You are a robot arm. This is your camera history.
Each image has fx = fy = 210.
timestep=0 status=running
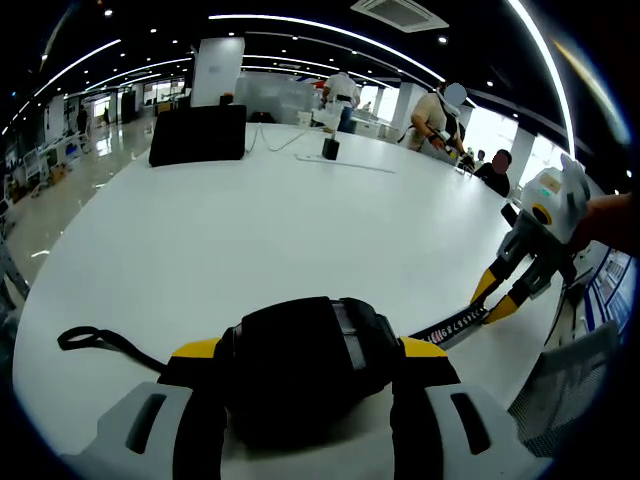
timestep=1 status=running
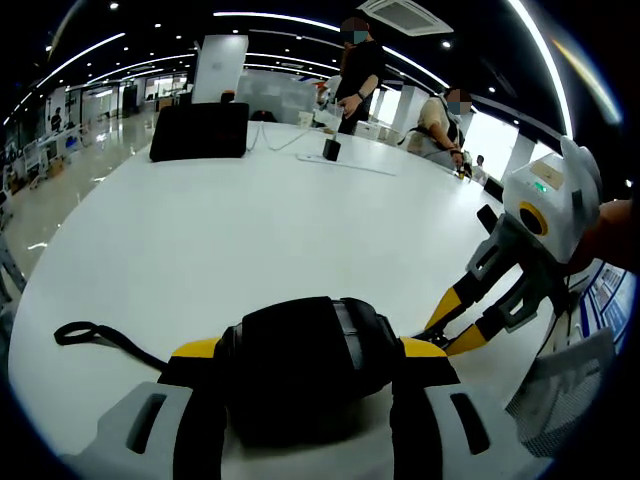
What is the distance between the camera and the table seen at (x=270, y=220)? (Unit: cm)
27.2 centimeters
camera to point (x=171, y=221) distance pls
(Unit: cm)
22.6 centimeters
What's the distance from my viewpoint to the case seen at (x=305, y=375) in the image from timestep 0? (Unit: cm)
6.1 centimeters
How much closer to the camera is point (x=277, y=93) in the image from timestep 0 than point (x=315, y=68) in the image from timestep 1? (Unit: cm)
360.7 centimeters
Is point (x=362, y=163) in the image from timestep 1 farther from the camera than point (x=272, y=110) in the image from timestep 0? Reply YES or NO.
NO
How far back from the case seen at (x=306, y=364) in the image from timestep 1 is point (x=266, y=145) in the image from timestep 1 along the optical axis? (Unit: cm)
49.4 centimeters
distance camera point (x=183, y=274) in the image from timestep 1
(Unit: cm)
17.4 centimeters
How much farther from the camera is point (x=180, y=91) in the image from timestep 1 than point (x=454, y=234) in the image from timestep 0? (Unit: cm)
310.9 centimeters
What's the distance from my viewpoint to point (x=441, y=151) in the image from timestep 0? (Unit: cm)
131.8 centimeters
